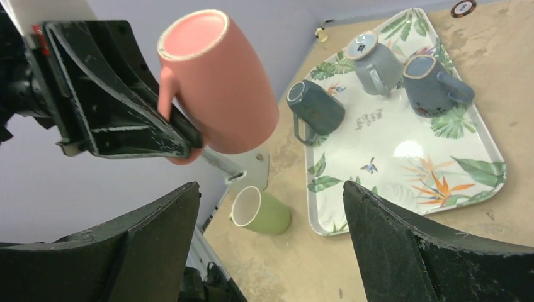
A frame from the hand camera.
### Trimming one side off the image so that the pale grey mug at (379, 67) is cut out, which side goes, the right or left?
right

### If this photo were mirrored by mistake, on which side of the pink mug at (214, 77) would the pale grey mug at (379, 67) appear, right or left?
left

